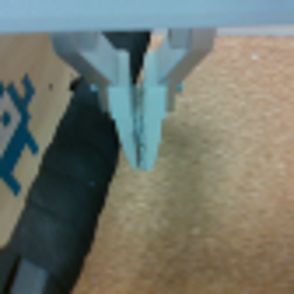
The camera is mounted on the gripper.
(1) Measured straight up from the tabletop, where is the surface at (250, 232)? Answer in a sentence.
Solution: Its height is 0.0 cm.
